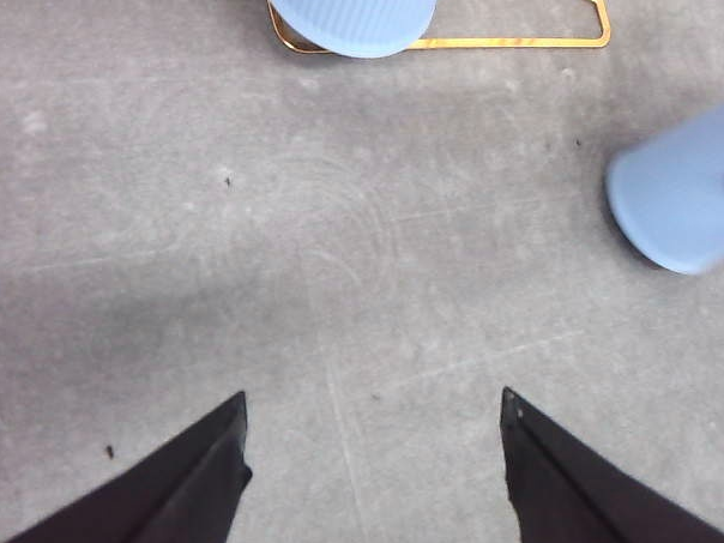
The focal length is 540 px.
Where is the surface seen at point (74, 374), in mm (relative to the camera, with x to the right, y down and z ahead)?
(-113, 41, 219)

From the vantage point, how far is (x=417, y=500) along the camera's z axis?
0.833 ft

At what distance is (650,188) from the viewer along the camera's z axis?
1.012ft

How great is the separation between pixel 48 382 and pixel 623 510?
0.211 m

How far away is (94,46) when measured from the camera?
9.91 inches

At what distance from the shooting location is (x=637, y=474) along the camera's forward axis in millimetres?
299

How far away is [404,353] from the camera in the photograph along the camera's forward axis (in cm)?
26.9

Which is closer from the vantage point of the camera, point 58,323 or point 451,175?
point 58,323

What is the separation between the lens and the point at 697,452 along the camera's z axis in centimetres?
31.8

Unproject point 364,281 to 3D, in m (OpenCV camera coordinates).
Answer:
(0.002, 0.005, 0.271)

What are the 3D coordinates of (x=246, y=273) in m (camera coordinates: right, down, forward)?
(-0.053, 0.001, 0.251)

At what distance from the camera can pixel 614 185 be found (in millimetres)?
328

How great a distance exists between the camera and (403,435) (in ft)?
0.849

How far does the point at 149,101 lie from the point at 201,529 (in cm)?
21.3

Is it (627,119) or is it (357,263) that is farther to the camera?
(627,119)

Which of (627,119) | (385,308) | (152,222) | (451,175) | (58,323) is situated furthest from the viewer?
(627,119)

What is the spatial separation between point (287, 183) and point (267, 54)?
6.9 centimetres

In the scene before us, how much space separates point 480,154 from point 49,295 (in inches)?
8.91

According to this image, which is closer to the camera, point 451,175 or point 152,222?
point 152,222

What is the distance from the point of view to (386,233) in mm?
281

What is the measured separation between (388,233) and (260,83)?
0.099m

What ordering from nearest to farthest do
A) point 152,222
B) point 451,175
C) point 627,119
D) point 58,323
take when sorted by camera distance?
point 58,323 < point 152,222 < point 451,175 < point 627,119

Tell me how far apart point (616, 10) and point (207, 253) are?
13.07 inches
